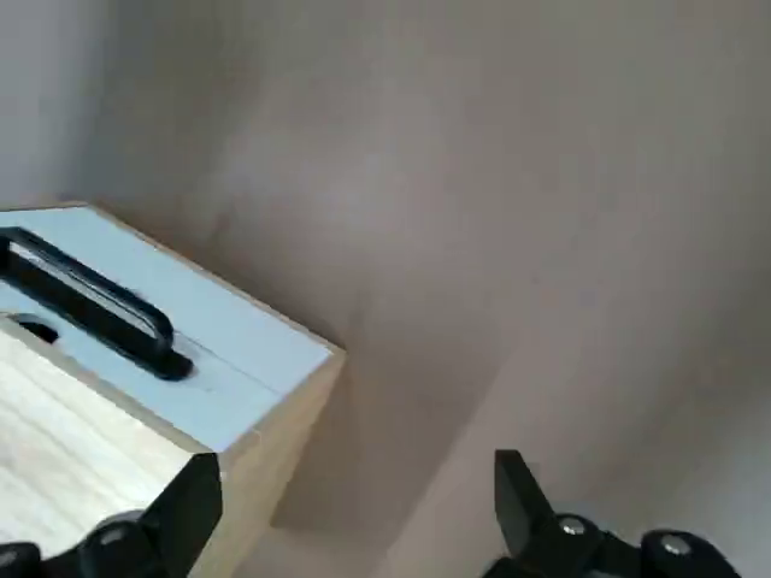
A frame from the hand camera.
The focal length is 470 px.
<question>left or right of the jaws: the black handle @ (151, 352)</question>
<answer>Hmm, left.</answer>
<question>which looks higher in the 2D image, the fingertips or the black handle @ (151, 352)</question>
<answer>In the 2D image, the black handle @ (151, 352) appears higher than the fingertips.</answer>
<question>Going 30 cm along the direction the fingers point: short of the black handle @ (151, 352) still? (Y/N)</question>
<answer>N</answer>
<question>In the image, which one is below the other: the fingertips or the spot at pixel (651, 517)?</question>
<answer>The spot at pixel (651, 517) appears below the fingertips in the image.</answer>
